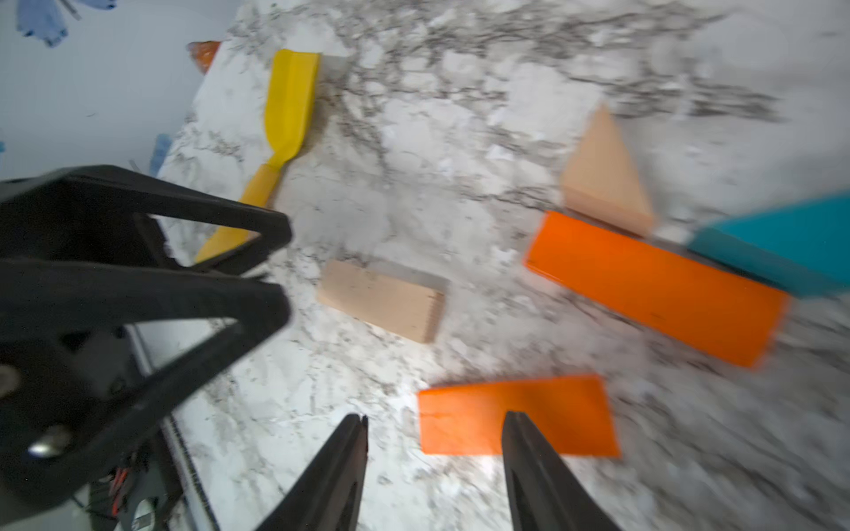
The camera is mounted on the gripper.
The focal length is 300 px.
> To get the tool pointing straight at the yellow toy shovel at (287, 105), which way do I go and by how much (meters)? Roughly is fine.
0.12 left; 0.09 up
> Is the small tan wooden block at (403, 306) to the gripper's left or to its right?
left
